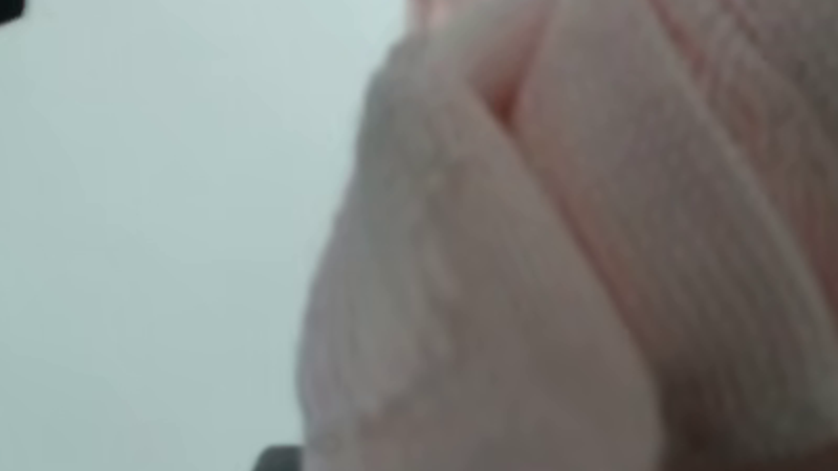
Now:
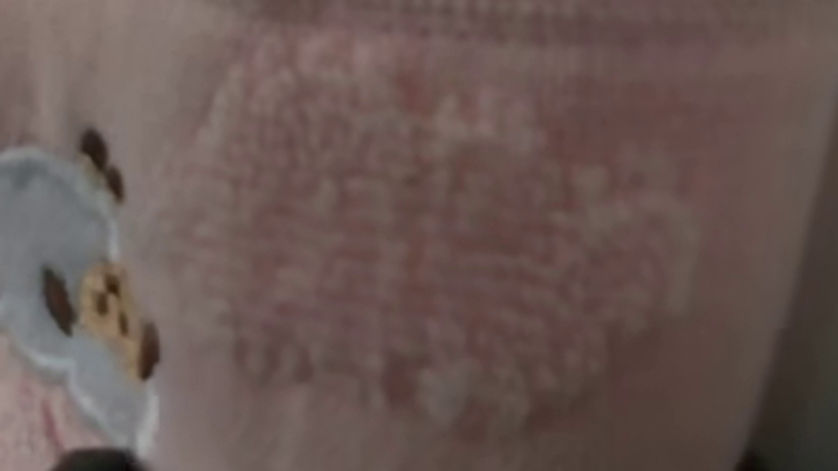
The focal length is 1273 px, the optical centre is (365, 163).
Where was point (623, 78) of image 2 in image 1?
out of view
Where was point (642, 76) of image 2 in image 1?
out of view
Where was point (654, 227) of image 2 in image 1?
out of view
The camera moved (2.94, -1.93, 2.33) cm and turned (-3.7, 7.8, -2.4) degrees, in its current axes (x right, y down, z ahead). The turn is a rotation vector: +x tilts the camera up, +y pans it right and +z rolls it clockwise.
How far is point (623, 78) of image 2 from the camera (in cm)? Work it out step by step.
Match in image 1: out of view, so can't triangulate
Depth ≈ 9.3 cm
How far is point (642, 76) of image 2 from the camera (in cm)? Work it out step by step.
Match in image 1: out of view, so can't triangulate
Depth ≈ 9.3 cm
